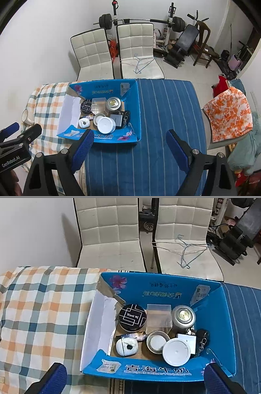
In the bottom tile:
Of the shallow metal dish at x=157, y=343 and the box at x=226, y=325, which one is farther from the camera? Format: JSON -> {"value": "shallow metal dish"}
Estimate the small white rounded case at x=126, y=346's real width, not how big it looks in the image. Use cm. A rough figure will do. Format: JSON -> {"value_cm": 6}
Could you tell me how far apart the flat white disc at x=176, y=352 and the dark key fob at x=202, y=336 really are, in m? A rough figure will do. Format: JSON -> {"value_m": 0.10}
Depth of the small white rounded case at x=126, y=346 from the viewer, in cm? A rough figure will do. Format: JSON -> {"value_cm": 41}
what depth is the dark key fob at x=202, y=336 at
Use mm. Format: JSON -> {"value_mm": 414}
